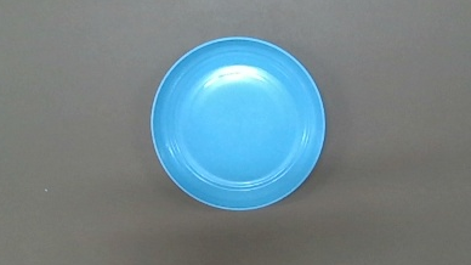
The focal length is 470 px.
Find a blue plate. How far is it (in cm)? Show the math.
Location: (236, 108)
Endpoints: (152, 123), (324, 123)
Apparent size = 324 - 152 = 172 px
Real size ≈ 19.8 cm
Depth = focal length * real size / apparent size = 470 * 19.8 / 172 = 54.1 cm
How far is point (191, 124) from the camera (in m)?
0.56
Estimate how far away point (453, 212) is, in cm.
56.3
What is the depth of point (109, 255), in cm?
58.2
